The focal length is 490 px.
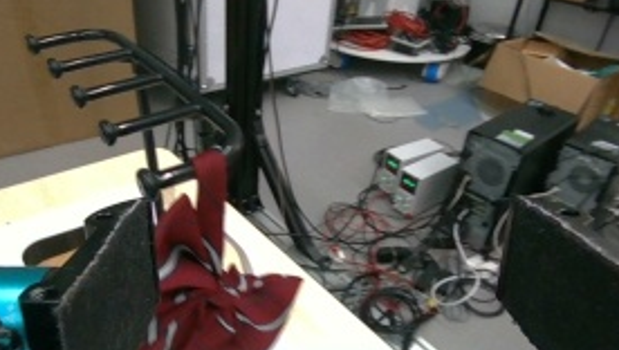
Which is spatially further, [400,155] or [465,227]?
[400,155]

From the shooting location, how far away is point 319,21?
94.24 inches

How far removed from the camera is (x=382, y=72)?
287.6cm

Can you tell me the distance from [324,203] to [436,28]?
1.745 m

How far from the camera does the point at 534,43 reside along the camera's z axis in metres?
2.604

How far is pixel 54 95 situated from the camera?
166.7cm

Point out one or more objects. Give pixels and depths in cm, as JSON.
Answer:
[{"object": "lowest peg", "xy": [173, 178], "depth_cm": 19.5}]

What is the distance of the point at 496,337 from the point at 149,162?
1.159 meters

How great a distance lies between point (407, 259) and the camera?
4.694 ft

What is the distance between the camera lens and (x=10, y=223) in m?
0.435

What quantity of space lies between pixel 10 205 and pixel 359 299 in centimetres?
96.4

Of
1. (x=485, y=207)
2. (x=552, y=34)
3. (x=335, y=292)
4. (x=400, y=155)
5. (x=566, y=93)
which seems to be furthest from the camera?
(x=552, y=34)

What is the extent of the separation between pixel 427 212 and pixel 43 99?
1373 millimetres

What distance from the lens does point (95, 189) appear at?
1.689ft

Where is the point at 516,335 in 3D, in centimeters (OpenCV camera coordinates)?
(53.3, 41.4, 126.3)

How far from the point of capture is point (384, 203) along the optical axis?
1713 mm

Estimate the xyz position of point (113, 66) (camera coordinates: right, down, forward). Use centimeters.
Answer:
(-71.4, -39.5, 175.5)
